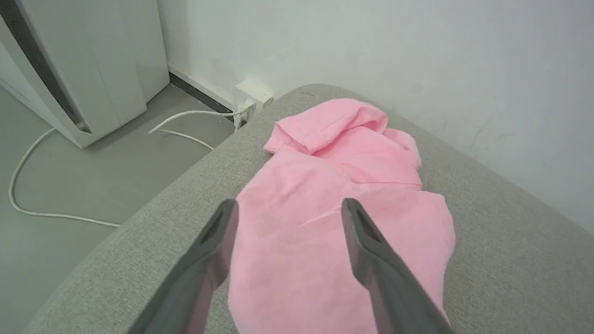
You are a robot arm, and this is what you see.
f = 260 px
1. Do you have the socket in sight?
yes
2. Taking depth into account, what's the distance between the surface at (282, 313) and the surface at (236, 291), in centimetres?
about 3.1 centimetres
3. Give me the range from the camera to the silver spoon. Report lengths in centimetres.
not in frame
4. Estimate the camera's range to the surface at (67, 68). Report lengths in centimetres.
about 50.7 centimetres
